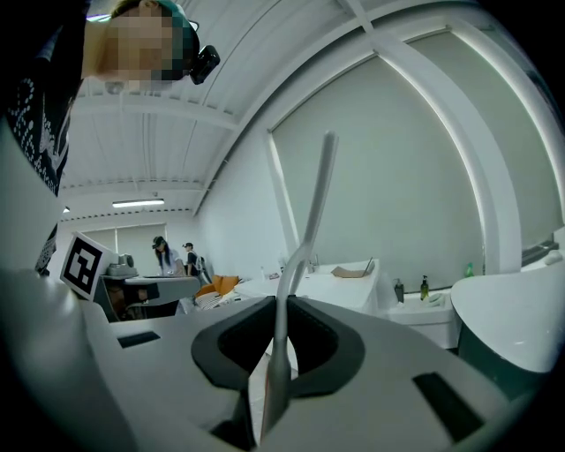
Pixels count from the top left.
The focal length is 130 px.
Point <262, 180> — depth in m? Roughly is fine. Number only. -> 1.5
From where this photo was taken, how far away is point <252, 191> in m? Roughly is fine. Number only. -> 1.7
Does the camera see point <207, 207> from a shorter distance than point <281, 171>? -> no
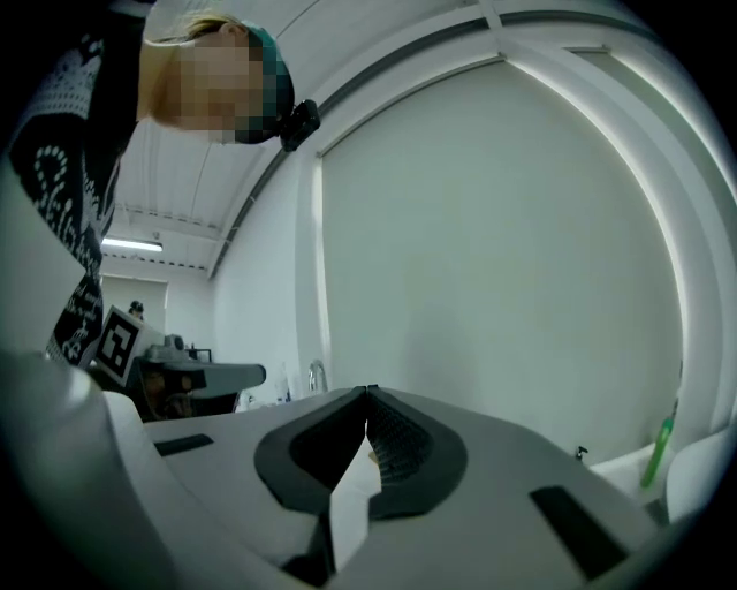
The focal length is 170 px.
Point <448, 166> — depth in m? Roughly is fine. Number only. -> 0.6
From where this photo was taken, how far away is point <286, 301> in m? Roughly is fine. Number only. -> 0.9
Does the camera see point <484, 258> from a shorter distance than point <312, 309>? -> yes
